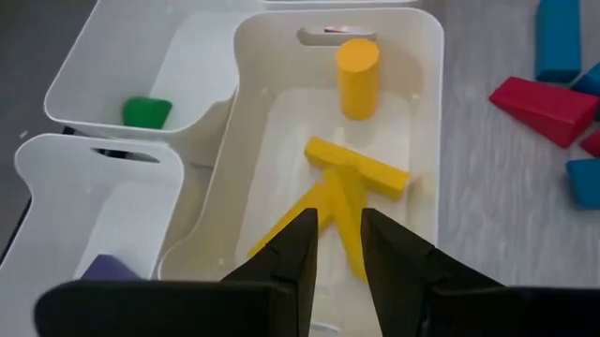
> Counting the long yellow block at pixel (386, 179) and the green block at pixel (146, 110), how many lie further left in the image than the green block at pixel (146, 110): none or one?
None
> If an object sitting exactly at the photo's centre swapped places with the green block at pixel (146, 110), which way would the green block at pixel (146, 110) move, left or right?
Right
